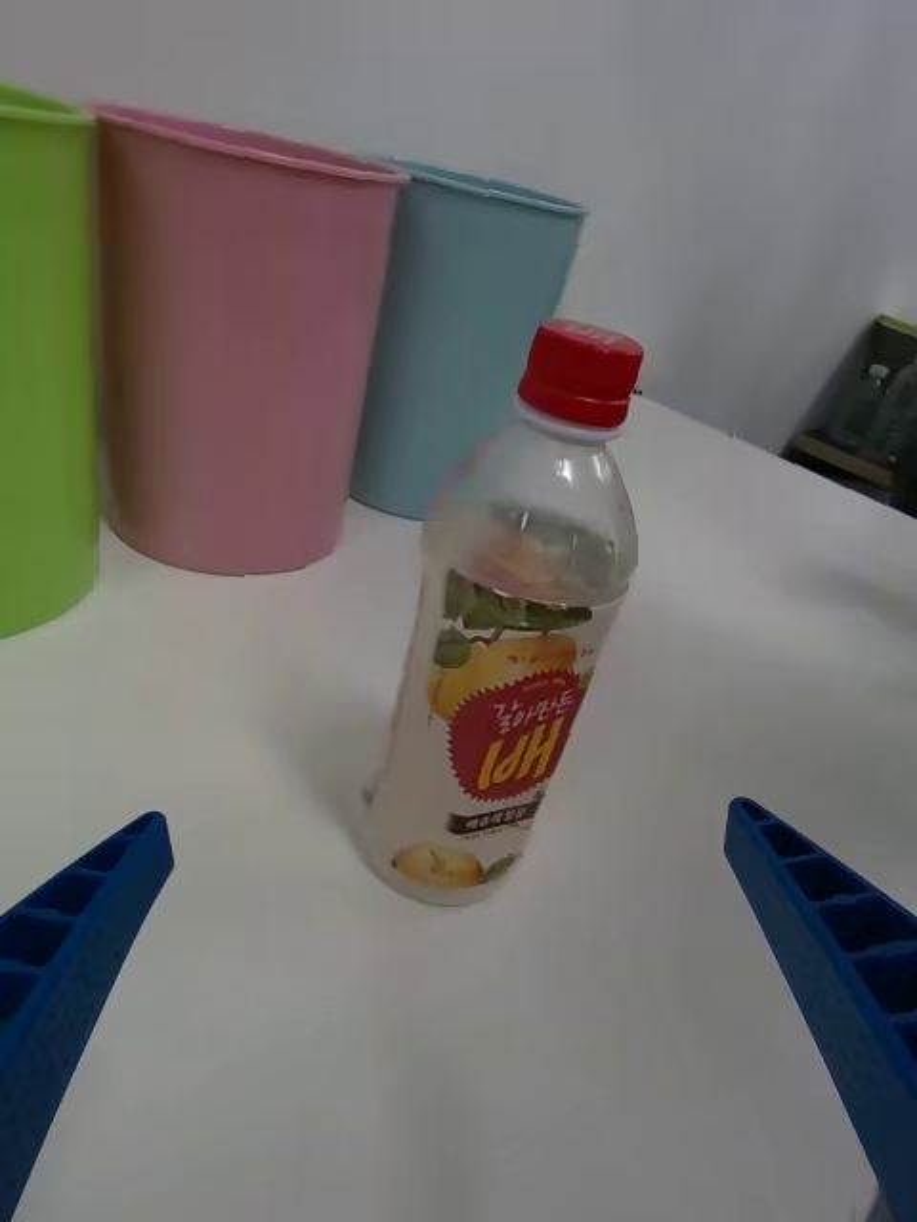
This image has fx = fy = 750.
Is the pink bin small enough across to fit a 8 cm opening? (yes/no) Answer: no
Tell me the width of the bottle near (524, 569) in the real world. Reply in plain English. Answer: A gripper closing on the bottle near (524, 569) needs an opening of about 5.9 cm.
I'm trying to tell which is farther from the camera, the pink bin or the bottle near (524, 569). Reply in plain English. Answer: Of the pink bin and the bottle near (524, 569), the one farther from the camera is the pink bin.
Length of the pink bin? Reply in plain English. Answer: The longest visible dimension of the pink bin is 26.5 cm.
